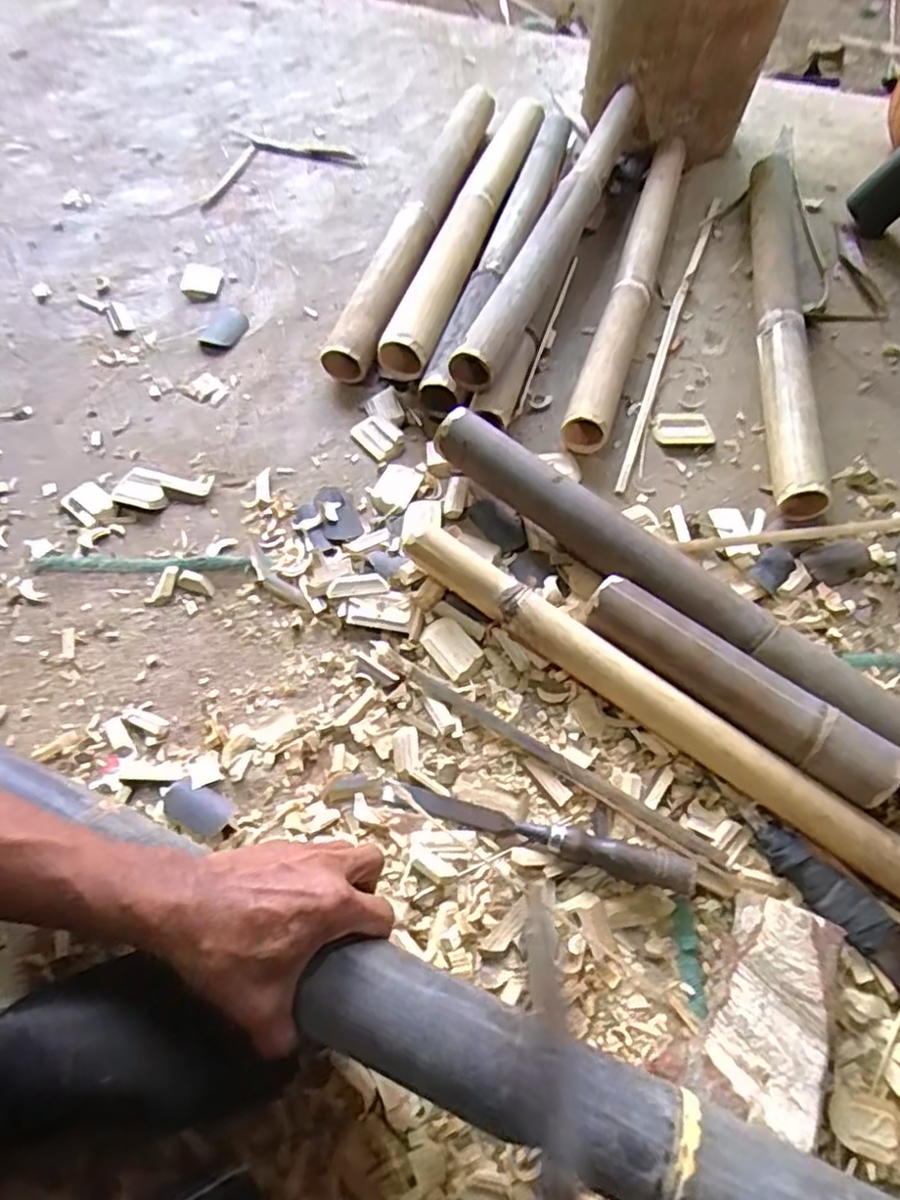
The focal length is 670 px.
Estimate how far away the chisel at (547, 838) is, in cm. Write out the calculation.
Edge pixels: (395, 790), (696, 870)
Real size ~ 24.3 cm
Size in the image = sqrt((696 - 395)**2 + (870 - 790)**2) = 311 px
Distance from the camera = focal length * real size / size in the image = 670 * 24.3 / 311 = 52.4 cm
